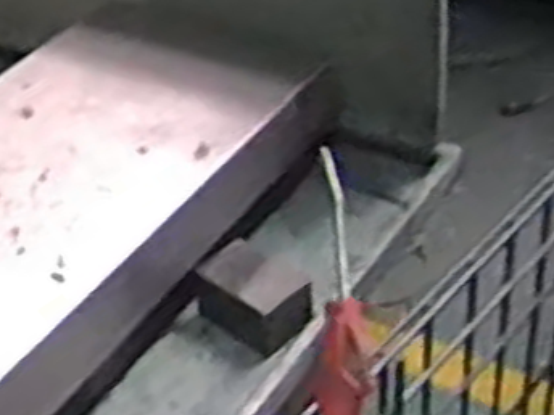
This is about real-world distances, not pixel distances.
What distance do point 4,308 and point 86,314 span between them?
5.7cm

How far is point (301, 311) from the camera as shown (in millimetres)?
836

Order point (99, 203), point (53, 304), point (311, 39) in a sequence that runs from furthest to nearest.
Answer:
point (311, 39) → point (99, 203) → point (53, 304)

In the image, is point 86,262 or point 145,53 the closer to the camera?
point 86,262

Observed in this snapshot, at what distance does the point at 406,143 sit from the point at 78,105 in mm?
303

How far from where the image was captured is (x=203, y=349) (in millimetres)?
863

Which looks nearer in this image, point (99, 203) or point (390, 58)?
point (99, 203)

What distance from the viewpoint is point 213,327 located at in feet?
2.866

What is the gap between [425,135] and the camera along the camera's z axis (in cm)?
101.4

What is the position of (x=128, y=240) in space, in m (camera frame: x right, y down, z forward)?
(-0.105, 0.023, 0.783)

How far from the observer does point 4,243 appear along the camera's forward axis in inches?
31.12

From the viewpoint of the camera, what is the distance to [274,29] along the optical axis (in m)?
1.091

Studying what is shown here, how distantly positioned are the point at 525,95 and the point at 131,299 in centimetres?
167.2

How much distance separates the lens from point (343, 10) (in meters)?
1.030

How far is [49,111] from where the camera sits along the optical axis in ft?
3.050

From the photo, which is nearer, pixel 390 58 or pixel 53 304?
pixel 53 304

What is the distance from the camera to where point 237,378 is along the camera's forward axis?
0.830m

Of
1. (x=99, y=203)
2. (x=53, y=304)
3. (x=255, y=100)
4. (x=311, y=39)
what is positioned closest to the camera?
(x=53, y=304)

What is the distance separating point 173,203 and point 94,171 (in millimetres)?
75

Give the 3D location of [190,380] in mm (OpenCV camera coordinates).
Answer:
(-66, 132, 842)

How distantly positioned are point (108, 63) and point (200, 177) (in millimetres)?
201

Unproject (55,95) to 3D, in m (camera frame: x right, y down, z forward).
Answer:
(-0.189, -0.095, 0.949)

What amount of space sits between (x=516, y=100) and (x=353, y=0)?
1.407 meters
